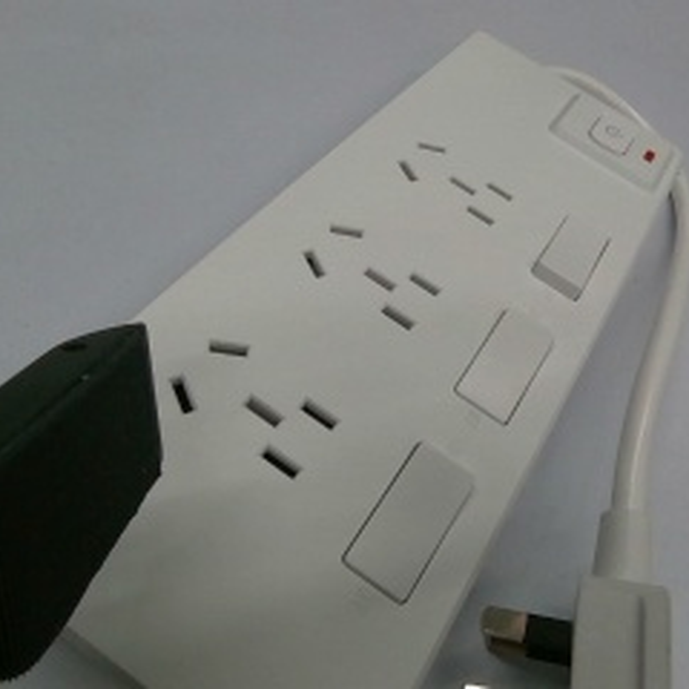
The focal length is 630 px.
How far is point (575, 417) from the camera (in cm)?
17.0
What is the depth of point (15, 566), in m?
0.062
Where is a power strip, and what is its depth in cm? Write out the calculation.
Location: (374, 334)
Edges: (174, 288), (530, 469)
Apparent size = √((530 − 174)² + (469 − 288)²) = 399 px
True size ≈ 8.5 cm
Depth = focal length × true size / apparent size = 630 × 8.5 / 399 = 13.4 cm
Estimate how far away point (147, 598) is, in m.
0.102
